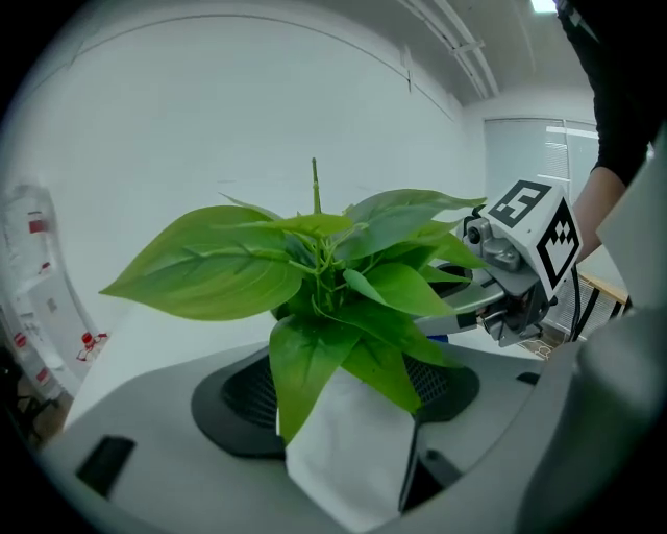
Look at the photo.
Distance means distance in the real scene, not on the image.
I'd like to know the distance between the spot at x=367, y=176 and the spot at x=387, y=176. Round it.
19 cm
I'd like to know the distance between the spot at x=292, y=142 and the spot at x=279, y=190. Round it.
26 cm
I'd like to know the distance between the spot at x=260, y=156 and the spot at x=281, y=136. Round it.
16 cm
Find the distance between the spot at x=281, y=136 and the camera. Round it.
62 cm
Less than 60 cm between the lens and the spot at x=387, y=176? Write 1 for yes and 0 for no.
0
